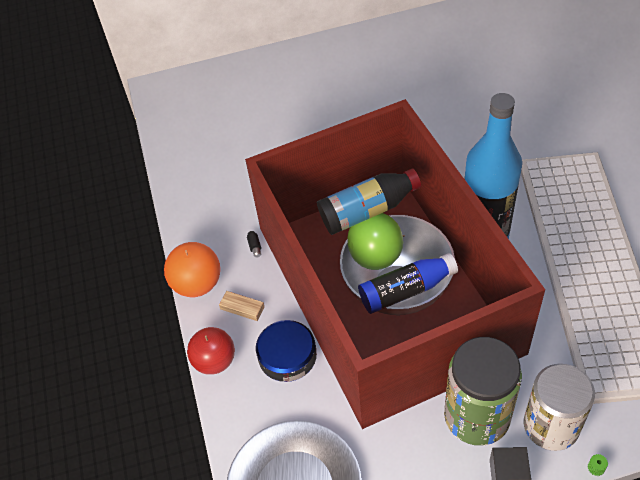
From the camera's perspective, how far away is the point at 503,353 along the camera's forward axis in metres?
1.031

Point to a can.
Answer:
[286,350]

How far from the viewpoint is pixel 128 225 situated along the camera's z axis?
90.42 inches

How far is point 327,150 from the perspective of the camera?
1.262 meters

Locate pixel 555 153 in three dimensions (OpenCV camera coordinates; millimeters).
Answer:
(393, -144, 1405)

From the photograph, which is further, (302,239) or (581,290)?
(302,239)

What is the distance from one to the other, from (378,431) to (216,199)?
1.599 ft

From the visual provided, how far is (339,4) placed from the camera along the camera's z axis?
5.225 ft

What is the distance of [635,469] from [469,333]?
0.283 m

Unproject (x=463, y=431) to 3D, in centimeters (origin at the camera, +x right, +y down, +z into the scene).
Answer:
(18.6, 24.8, 109.1)

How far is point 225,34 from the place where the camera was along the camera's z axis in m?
1.573

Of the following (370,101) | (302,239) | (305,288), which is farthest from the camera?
(370,101)

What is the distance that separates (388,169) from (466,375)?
1.461 ft

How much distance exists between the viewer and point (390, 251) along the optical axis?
3.904 feet

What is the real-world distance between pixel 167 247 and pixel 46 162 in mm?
1263

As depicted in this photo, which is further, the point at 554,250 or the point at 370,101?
the point at 370,101

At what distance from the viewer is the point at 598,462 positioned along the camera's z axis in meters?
1.080

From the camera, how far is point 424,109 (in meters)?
1.486
